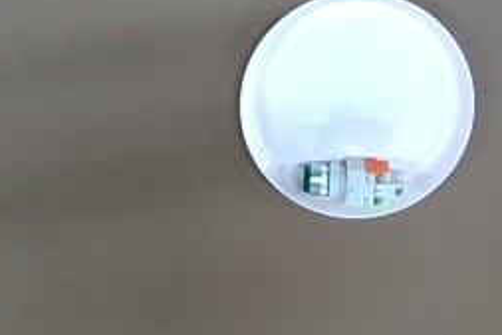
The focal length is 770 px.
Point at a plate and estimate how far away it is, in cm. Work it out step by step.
Position in the image: (356, 76)
Endpoints: (241, 105), (475, 105)
Size in pixels = 475 - 241 = 234 px
True size ≈ 18.6 cm
Depth = focal length · true size / size in pixels = 770 · 18.6 / 234 = 61.2 cm
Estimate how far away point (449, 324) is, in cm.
66.1
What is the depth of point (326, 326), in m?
0.666
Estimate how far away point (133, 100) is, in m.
0.632
